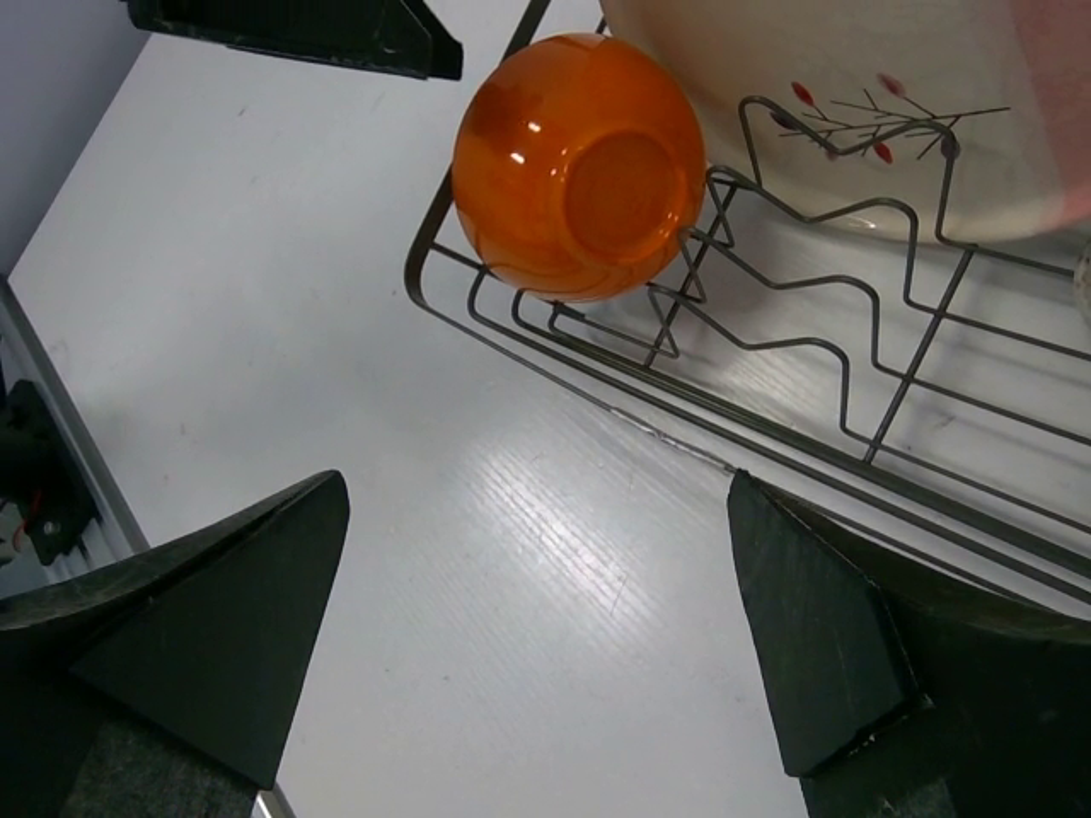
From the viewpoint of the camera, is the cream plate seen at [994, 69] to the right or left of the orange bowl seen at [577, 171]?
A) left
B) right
B
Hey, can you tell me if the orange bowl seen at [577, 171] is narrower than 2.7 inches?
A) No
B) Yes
A
